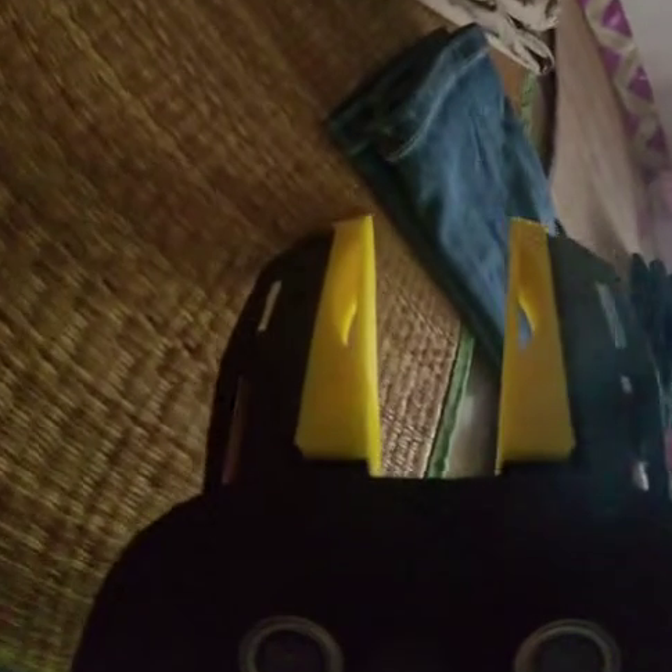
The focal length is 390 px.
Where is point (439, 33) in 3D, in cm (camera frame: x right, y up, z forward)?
(8.1, 26.5, 27.0)

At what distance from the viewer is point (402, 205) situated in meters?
0.267

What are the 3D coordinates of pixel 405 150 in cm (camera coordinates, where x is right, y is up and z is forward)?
(4.1, 11.6, 22.8)

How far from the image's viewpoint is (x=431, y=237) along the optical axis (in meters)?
0.275

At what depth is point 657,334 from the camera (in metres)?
0.768

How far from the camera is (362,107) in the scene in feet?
0.791

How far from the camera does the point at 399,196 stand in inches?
10.36

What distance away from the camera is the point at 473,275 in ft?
0.974

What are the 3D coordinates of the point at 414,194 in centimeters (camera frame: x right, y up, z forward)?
(5.3, 9.6, 25.4)

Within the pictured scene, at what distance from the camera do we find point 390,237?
10.74 inches

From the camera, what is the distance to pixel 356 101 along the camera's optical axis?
0.801 ft

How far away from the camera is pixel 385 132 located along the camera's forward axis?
0.233 metres
